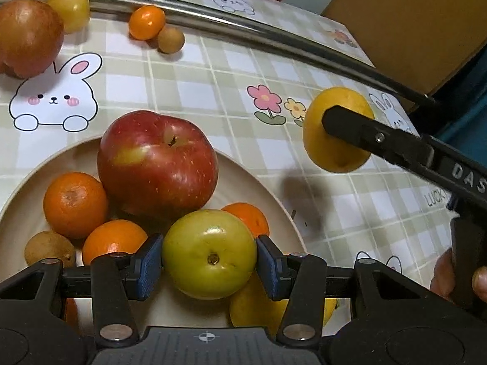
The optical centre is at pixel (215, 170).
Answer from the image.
**Question:** Roughly where is the green-yellow apple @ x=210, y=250 relative to the camera, in millimetres? Use x forward, y right, z down for the axes and give x, y, z.
**Answer:** (128, 1, 35)

